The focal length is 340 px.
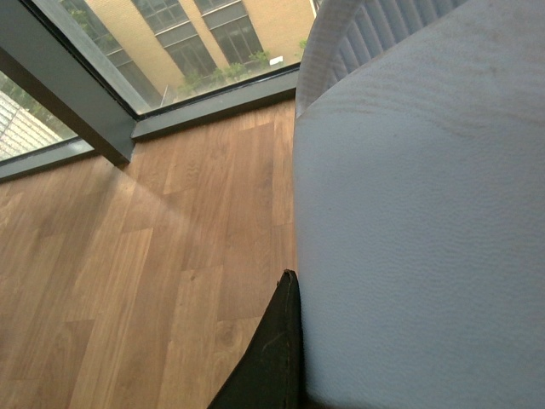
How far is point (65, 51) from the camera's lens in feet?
3.191

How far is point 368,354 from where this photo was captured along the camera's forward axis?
67mm

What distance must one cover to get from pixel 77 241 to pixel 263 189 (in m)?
0.561

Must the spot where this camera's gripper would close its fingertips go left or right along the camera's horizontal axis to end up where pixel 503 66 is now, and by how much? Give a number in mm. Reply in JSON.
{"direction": "right", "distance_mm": 37}

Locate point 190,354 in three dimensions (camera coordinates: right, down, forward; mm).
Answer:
(-149, 265, 617)

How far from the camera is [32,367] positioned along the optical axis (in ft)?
2.450

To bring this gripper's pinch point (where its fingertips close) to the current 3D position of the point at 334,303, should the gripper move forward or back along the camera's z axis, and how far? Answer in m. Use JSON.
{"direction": "back", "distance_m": 0.029}

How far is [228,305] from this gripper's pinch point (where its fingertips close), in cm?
57.4

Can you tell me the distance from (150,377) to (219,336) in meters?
0.151

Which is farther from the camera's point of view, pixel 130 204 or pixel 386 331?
pixel 130 204

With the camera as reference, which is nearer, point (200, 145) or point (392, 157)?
point (392, 157)

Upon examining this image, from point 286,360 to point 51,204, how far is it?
126.2 centimetres

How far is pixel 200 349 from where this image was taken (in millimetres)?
615

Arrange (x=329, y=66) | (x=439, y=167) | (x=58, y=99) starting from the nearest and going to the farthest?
(x=439, y=167)
(x=329, y=66)
(x=58, y=99)

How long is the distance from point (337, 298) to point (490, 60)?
0.189 ft

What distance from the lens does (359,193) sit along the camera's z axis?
0.071 metres

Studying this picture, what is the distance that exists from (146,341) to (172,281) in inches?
4.99

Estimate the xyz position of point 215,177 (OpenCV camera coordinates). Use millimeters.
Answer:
(-142, -80, 861)

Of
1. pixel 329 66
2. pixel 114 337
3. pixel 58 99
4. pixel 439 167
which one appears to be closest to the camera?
pixel 439 167

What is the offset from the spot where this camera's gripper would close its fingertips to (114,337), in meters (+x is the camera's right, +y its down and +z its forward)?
(-0.338, 0.247, 0.604)

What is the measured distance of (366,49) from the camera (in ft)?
0.326

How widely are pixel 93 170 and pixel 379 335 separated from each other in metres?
1.229

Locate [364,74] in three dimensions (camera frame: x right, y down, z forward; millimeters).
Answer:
(21, -30, 76)

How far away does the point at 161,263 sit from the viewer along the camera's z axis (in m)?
0.770

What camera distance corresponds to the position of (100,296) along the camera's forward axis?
78.6cm

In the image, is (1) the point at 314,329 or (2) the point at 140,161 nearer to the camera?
(1) the point at 314,329

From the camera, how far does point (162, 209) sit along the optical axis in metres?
0.871
